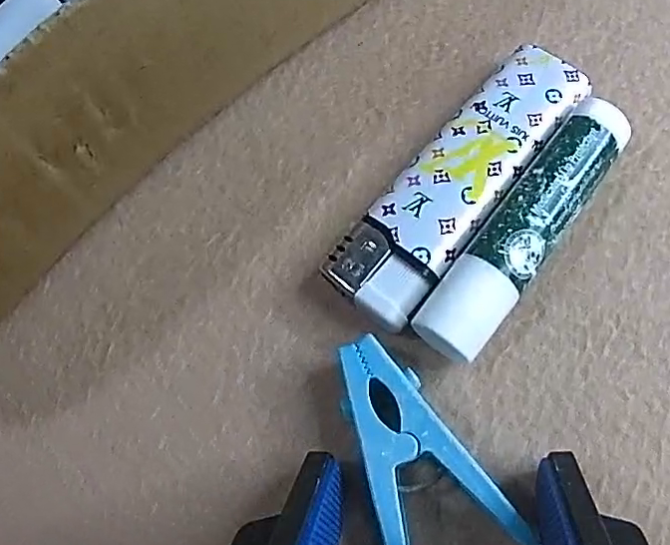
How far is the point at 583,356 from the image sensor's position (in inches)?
4.95

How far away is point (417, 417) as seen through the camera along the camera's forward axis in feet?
0.380

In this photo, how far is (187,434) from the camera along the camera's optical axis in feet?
0.446

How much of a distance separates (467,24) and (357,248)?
80mm

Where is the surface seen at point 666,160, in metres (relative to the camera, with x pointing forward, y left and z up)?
(0.140, -0.084, 0.030)

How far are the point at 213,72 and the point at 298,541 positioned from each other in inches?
4.39

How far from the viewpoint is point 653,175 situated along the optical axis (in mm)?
139

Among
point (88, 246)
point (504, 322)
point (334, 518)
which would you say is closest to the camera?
point (334, 518)

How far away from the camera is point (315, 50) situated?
6.69 inches

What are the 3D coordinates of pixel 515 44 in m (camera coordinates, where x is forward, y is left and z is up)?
(0.160, -0.049, 0.065)

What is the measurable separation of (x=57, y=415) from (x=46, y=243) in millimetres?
43

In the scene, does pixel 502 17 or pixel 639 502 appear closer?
pixel 639 502

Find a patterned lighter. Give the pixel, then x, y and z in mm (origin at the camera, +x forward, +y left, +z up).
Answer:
(466, 188), at (134, -29, 19)

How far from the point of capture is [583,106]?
0.438 feet

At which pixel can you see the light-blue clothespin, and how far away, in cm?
(409, 423), 11.6 cm

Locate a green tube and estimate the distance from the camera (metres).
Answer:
[525,233], 0.123 metres

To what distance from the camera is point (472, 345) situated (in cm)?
11.9

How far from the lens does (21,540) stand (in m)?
0.134

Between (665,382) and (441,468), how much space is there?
0.176 feet

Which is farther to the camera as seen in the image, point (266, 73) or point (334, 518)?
point (266, 73)
